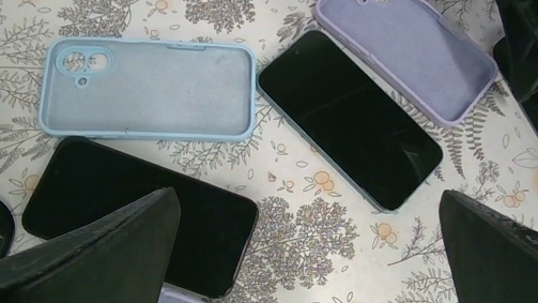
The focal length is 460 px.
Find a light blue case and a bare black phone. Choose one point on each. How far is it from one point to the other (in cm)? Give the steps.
Light blue case: at (128, 89), depth ≈ 34.0 cm
Bare black phone: at (327, 95), depth ≈ 35.5 cm
Gap in the image plane ≈ 14.8 cm
Depth gap = 35.5 - 34.0 = 1.5 cm
Total distance = √(gap in the image plane² + depth gap²) = √(14.8² + 1.5²) = 14.9 cm
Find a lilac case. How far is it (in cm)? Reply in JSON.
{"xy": [371, 12], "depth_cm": 38.8}
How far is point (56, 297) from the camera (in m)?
0.082
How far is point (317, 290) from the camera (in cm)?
32.1
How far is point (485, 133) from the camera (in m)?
0.373
